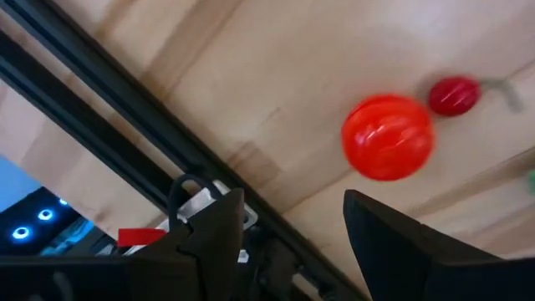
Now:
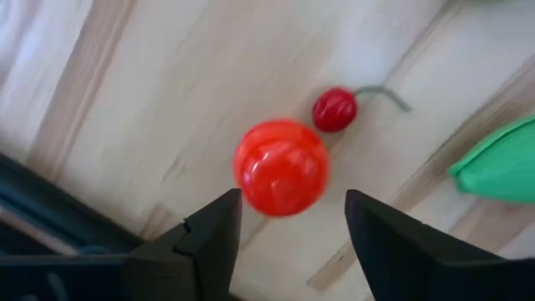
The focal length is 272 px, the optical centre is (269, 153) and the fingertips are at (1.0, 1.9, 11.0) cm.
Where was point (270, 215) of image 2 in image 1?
[368, 175]
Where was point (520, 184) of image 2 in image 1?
out of view
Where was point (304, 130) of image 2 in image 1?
[420, 108]
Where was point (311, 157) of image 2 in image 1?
[422, 135]
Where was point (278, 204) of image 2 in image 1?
[381, 168]
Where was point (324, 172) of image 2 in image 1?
[430, 149]
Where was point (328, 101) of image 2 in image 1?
[452, 87]
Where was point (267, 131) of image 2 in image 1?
[386, 105]
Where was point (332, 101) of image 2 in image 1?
[457, 87]
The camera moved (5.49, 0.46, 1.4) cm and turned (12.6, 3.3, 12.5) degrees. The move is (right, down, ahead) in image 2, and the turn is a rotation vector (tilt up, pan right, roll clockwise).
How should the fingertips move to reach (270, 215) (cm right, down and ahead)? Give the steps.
Same point in image 1: (368, 175)
Lens distortion: small
With the camera's turn undone = (368, 175) rotated by (-12.6, -3.3, -12.5) degrees = (363, 215)
Shift in x = 363 - 270 = 93 px
Pixels from centre = 363 - 269 = 94 px
Depth = (focal length * move right - pixels from centre * move ahead) / shift = (272 * 5.49 - 94 * 1.4) / 93 = (1493.28 - 131.6) / 93 = 1361.68 / 93 = 14.6 cm
Right of the camera = (x - centre x) * depth / focal length = (270 - 269) * 14.6 / 272 = 0.1 cm
Down from the camera = (y - centre y) * depth / focal length = (215 - 153) * 14.6 / 272 = 3.3 cm
From the fingertips = (right, down, depth) - fingertips = (0.1, 3.3, 14.6) - (1.0, 1.9, 11.0) = (-0.9, 1.4, 3.6) cm
Would the fingertips close on that exact spot? no
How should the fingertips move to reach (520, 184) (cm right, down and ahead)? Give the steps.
Same point in image 1: out of view, so can't triangulate
Depth by eye ~ 14.5 cm
Right of the camera ~ 13.6 cm
Down from the camera ~ 1.7 cm
From the fingertips = (right, down, depth) - fingertips = (13.6, 1.7, 14.5) - (1.0, 1.9, 11.0) = (12.6, -0.2, 3.5) cm
Would the fingertips close on that exact spot? no
